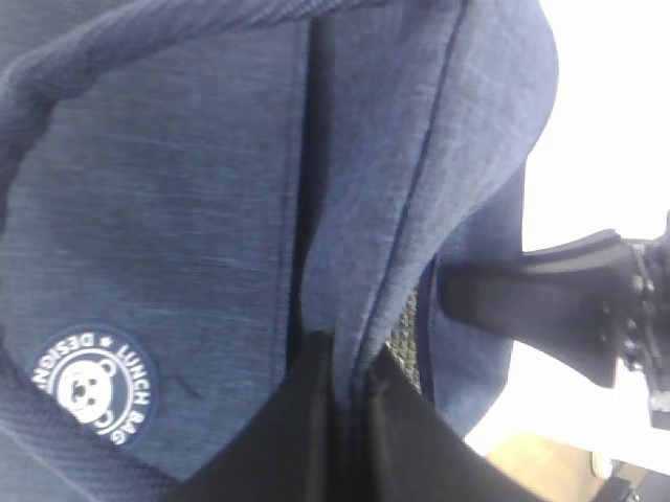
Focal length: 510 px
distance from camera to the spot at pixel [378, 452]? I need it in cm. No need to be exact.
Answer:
It's 7 cm away.
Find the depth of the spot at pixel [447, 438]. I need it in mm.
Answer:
I'd say 77 mm.
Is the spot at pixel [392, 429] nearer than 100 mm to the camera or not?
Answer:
yes
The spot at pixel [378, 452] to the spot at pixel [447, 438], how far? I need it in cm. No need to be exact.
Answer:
Straight line: 1 cm.
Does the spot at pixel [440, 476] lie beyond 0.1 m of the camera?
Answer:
no
